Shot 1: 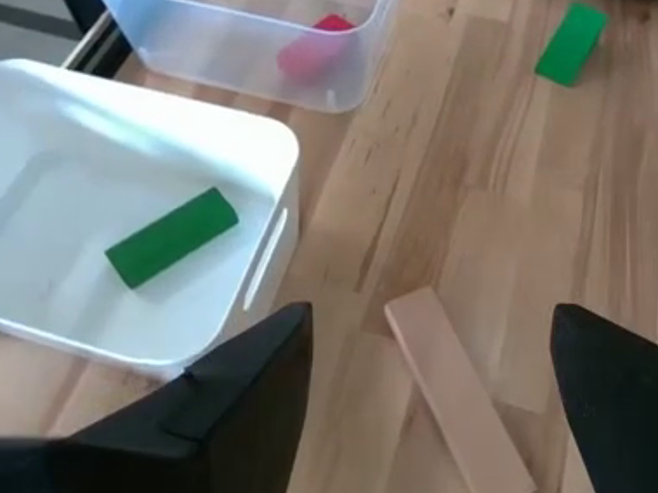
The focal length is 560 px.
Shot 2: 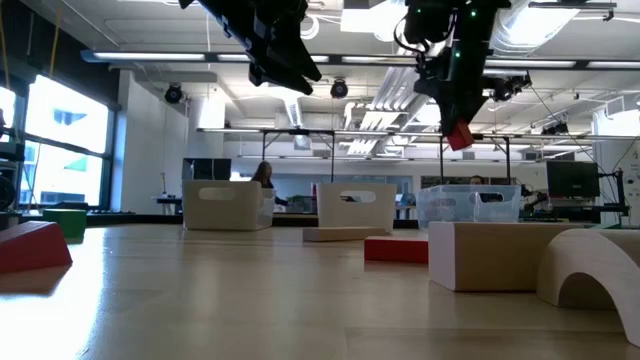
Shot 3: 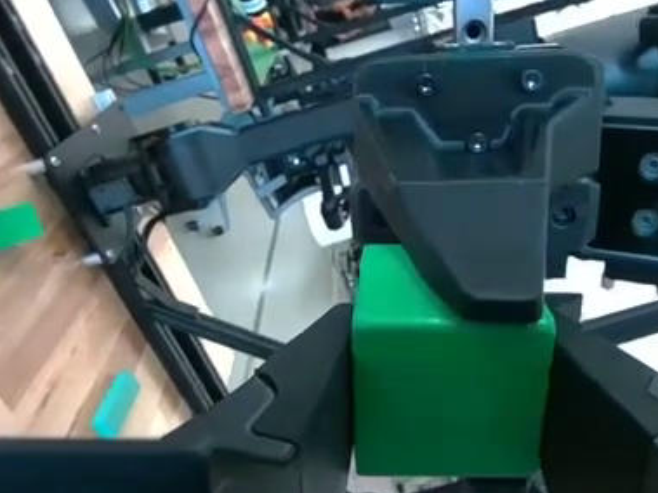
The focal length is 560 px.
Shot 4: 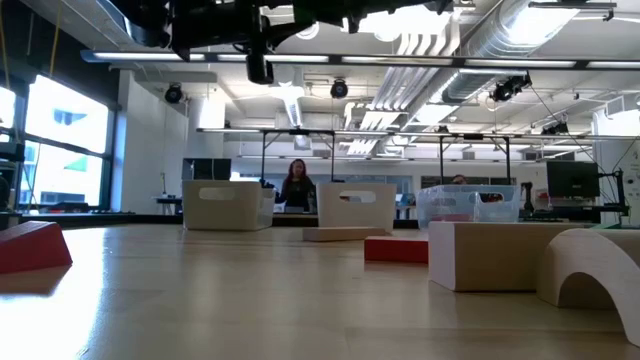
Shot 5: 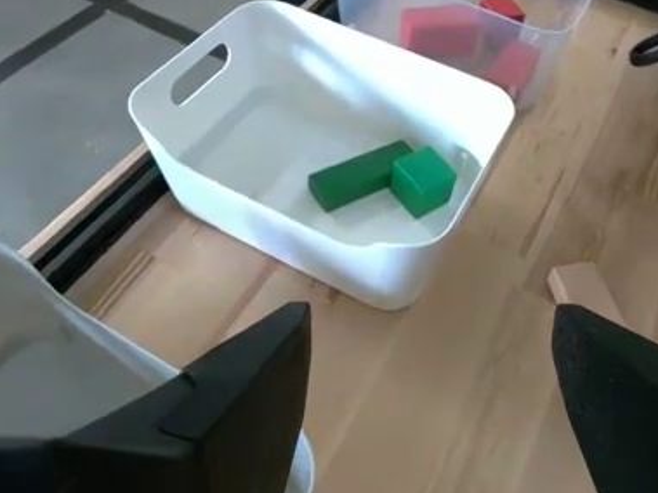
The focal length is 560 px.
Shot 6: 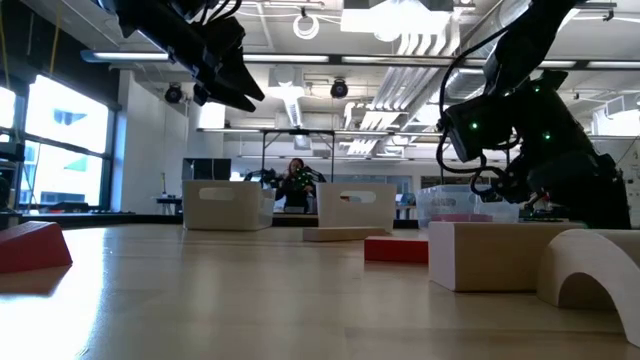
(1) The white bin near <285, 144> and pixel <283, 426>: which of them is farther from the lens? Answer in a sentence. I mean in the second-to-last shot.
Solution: Of the two, the white bin near <285, 144> and pixel <283, 426>, the farther is the white bin near <285, 144>.
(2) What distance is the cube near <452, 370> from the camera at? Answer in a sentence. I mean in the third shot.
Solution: The z-distance from the camera to the cube near <452, 370> is 8.6 cm.
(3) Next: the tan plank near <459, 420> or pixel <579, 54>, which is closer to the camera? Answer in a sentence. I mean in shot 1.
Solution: Measured from the camera, the closer of the tan plank near <459, 420> and pixel <579, 54> is the tan plank near <459, 420>.
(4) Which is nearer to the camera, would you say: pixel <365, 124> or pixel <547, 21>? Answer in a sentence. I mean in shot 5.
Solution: Comparing pixel <365, 124> with pixel <547, 21>, the nearer to the camera is pixel <365, 124>.
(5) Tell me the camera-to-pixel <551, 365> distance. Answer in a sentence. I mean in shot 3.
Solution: The z-distance from the camera to pixel <551, 365> is 8.3 cm.
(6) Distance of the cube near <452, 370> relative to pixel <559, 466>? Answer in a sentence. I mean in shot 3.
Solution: A string stretched from pixel <559, 466> to the cube near <452, 370> would measure 2.1 cm.
